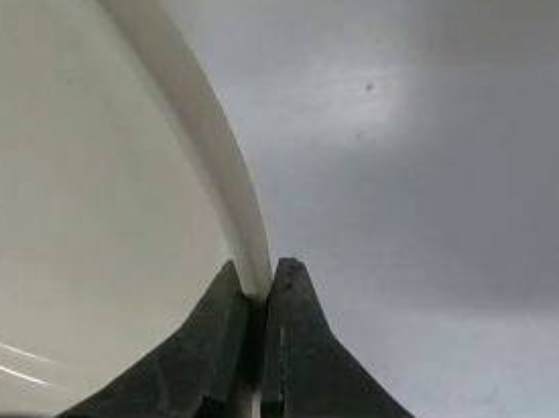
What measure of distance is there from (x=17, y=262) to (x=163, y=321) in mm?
43

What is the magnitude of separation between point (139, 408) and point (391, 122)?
0.922 feet

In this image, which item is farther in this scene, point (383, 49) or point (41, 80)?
point (383, 49)

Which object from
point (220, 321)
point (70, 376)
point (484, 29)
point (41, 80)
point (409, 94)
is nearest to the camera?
point (220, 321)

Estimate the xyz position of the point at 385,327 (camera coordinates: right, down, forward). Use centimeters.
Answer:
(4.8, 5.4, 36.7)

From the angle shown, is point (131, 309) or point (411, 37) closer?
point (131, 309)

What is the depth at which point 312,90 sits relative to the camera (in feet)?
1.21

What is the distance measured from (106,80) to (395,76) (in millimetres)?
227

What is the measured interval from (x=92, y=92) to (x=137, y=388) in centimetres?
6.8

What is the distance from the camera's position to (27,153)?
0.536 feet

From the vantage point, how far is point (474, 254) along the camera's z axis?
13.25 inches

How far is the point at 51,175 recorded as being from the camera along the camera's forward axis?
165mm

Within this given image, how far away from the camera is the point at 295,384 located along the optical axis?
0.09 metres

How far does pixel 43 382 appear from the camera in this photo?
8.59 inches

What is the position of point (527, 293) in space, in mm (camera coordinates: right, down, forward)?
(101, 34, 326)

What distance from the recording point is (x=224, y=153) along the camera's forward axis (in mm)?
122

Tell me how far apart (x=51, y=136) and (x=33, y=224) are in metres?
0.03

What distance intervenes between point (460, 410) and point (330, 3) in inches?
7.49

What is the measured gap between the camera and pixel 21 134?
0.16m

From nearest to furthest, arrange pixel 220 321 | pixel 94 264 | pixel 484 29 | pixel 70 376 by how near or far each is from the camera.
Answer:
pixel 220 321, pixel 94 264, pixel 70 376, pixel 484 29

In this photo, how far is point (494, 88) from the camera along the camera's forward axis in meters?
0.32

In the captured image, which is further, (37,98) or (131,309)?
(131,309)

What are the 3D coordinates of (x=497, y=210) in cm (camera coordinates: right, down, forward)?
(9.0, 0.0, 32.8)
